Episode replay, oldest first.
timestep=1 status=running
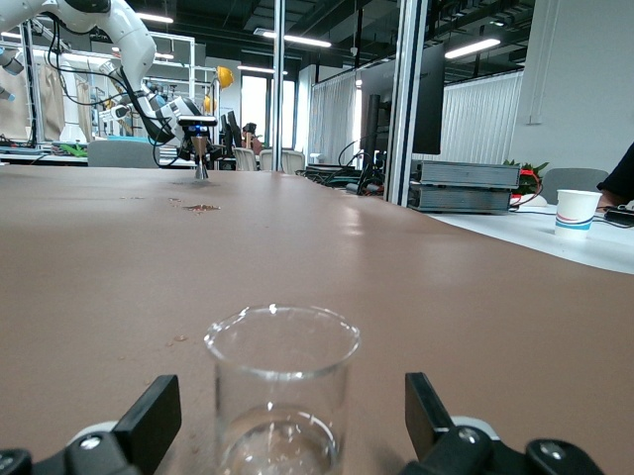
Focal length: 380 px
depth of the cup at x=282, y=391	19.6 cm.
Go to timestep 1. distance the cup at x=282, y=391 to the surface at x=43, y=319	18.0 cm.
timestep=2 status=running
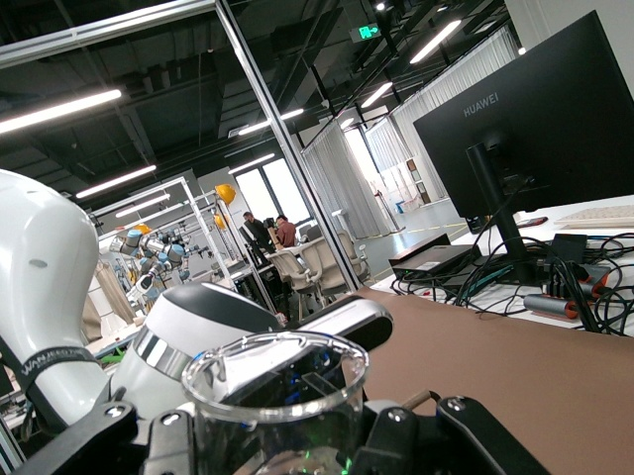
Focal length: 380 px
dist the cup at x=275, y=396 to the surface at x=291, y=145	130.3 cm.
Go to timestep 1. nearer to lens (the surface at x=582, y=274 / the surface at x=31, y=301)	The surface at x=31, y=301.
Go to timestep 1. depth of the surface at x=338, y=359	22.8 cm.
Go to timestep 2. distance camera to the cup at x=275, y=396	12.5 cm.
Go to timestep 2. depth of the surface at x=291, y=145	136.7 cm.
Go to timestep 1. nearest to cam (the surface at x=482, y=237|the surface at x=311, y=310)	The surface at x=311, y=310.
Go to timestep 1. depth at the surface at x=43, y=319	25.6 cm.
